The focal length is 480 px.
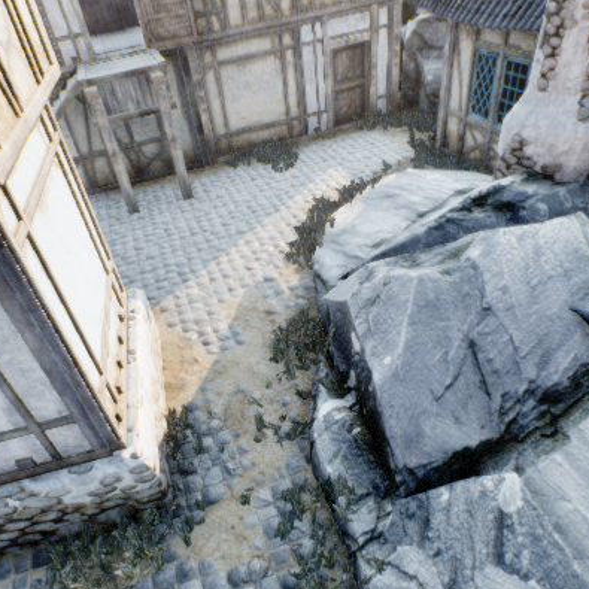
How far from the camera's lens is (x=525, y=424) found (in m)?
5.57

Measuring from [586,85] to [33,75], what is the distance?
702 cm

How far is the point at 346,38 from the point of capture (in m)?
13.4

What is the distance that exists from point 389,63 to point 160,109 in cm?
695

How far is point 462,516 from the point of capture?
15.2ft

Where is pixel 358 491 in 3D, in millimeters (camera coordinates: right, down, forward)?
(690, 2180, 5133)

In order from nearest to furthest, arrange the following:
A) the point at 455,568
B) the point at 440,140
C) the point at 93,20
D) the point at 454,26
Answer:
the point at 455,568
the point at 454,26
the point at 440,140
the point at 93,20

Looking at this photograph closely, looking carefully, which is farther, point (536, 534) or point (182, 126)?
point (182, 126)

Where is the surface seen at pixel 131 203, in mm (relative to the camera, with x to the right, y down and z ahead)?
(-4010, -2174, 11645)

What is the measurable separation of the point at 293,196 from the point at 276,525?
8.13m

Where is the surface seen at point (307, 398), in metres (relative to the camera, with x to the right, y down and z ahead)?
(0.17, 1.47, 6.53)

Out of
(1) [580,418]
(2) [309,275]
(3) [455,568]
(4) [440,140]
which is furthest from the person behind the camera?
(4) [440,140]

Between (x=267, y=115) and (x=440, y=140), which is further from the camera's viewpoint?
(x=267, y=115)

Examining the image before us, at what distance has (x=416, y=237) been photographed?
696 centimetres

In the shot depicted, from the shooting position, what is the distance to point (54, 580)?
15.6ft

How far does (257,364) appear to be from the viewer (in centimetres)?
716

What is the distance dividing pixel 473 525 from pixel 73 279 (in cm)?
468

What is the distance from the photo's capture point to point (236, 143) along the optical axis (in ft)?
45.2

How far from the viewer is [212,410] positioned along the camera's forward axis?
256 inches

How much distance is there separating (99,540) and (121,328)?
2654mm

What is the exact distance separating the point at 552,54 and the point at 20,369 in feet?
25.8

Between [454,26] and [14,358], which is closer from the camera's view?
[14,358]

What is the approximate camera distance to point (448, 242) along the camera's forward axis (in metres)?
6.96
